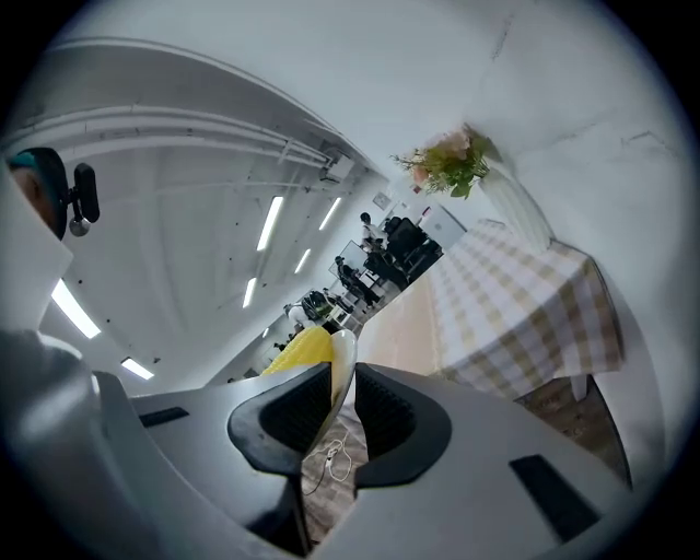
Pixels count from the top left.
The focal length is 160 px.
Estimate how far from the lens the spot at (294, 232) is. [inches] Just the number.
158.1

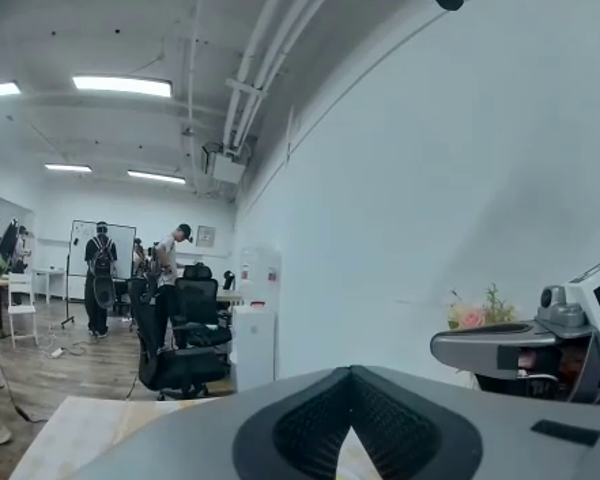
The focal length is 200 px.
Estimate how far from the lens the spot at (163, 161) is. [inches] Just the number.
130.4

